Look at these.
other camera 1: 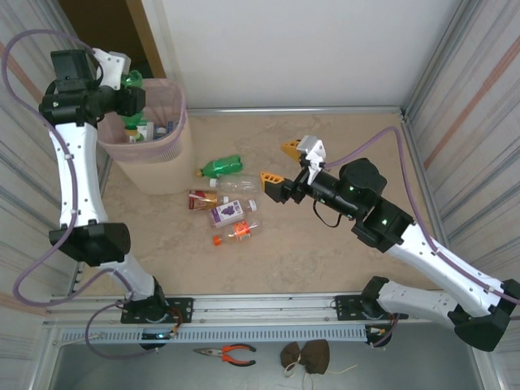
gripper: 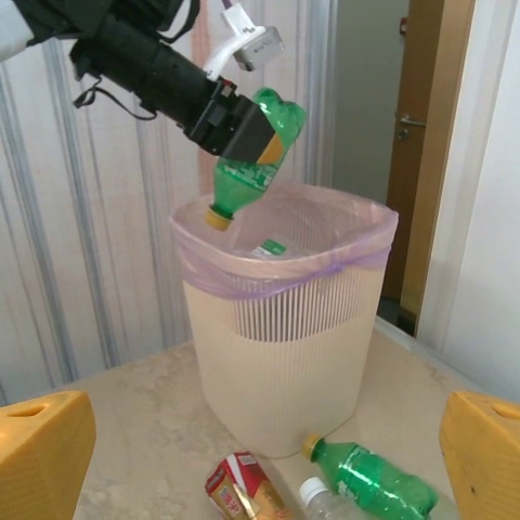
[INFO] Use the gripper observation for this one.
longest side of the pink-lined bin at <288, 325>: 36.9 cm
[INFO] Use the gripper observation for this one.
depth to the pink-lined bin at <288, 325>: 46.1 cm
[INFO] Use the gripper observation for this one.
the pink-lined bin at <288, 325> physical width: 24.4 cm
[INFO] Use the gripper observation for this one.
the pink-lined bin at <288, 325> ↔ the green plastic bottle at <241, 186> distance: 15.7 cm
